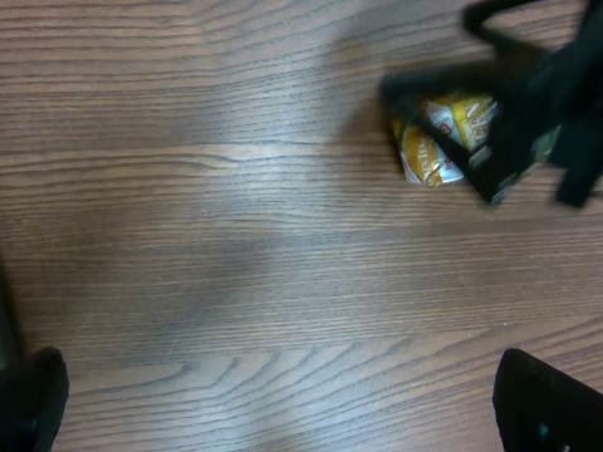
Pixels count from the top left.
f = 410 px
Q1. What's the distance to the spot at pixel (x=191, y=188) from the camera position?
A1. 11.3 in

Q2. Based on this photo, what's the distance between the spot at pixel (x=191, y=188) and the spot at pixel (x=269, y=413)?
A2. 7.3 in

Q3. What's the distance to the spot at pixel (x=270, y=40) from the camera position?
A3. 11.3 in

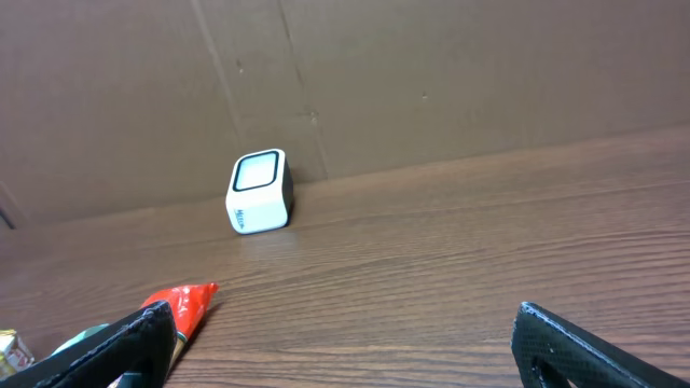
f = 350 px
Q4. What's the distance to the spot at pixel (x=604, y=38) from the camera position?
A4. 19.8 in

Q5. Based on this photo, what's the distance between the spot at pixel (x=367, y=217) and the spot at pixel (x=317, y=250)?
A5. 3.7 in

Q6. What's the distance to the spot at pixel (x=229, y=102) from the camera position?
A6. 25.1 in

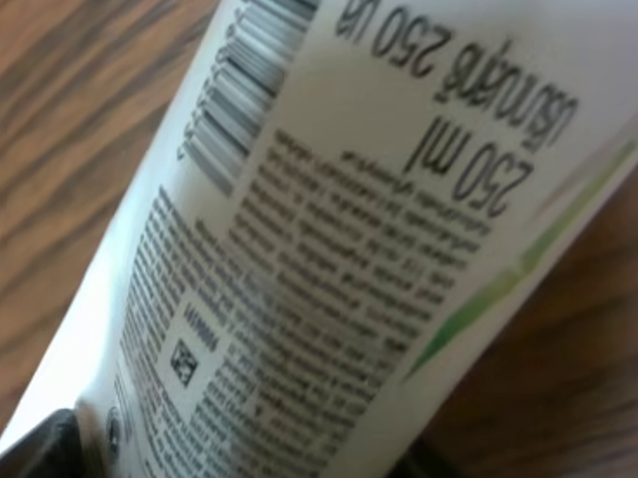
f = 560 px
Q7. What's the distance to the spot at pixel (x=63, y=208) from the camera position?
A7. 4.1 in

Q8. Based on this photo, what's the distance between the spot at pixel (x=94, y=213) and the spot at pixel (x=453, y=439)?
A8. 3.0 in

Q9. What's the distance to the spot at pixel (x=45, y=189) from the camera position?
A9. 4.1 in

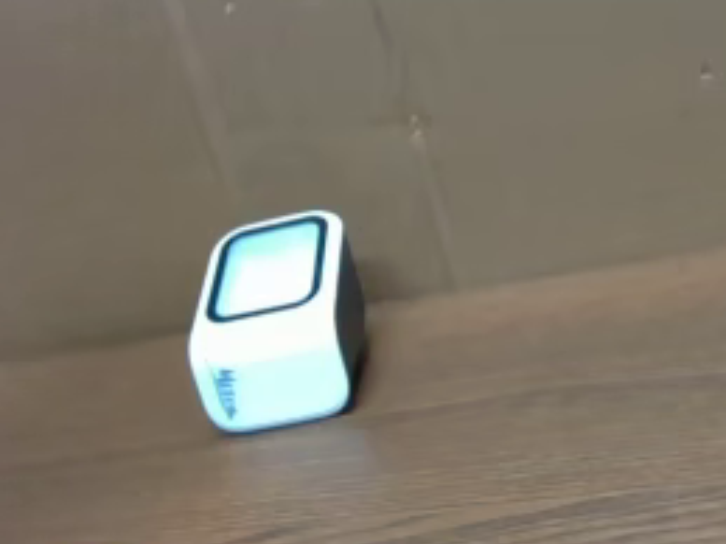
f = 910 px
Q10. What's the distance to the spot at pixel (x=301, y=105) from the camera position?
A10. 25.6 in

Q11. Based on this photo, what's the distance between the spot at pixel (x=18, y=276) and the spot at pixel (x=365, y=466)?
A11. 16.4 in

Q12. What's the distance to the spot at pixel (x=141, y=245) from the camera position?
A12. 28.9 in

